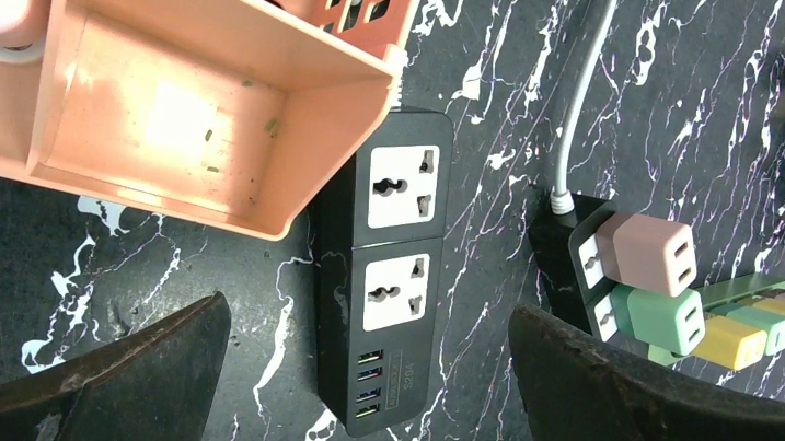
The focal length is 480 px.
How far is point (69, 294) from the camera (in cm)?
18.6
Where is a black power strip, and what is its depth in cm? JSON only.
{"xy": [382, 253], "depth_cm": 20.6}
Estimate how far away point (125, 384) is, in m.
0.09
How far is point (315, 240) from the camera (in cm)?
23.3
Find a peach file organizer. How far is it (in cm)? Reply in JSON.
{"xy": [191, 122], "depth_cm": 19.2}
